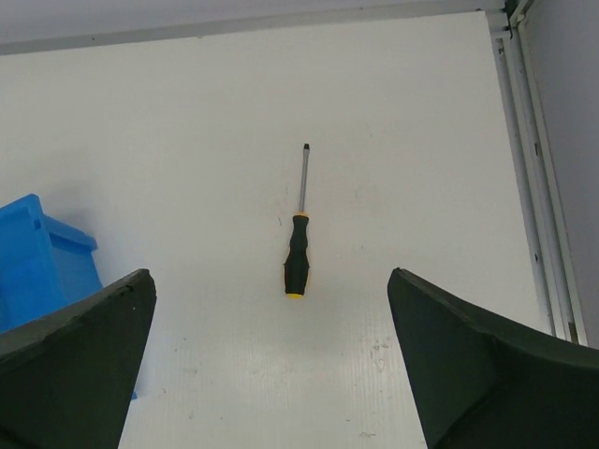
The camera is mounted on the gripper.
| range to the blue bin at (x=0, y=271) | 50.2cm |
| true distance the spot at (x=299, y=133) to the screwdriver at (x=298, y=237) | 14.6cm |
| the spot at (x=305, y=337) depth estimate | 47.2cm |
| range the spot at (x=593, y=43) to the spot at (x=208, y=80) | 46.2cm |
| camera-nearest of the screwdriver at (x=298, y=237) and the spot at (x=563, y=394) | The spot at (x=563, y=394) |
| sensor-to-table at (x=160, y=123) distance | 55.1cm |
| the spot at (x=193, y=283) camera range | 49.4cm |
